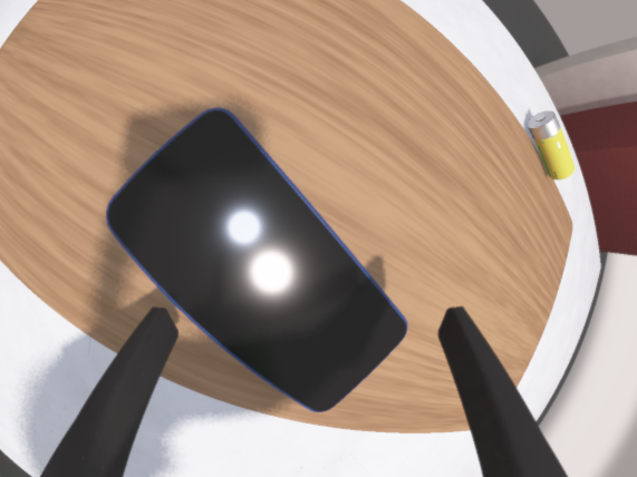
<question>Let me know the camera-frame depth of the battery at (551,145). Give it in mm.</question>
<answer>154 millimeters</answer>
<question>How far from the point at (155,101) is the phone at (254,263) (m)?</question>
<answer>0.089 meters</answer>
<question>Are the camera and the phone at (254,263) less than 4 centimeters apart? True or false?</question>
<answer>false</answer>
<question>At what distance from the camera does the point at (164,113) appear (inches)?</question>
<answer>3.6 inches</answer>
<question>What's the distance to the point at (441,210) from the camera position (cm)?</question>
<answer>13.9 centimeters</answer>
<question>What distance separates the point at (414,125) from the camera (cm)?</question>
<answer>13.0 centimeters</answer>
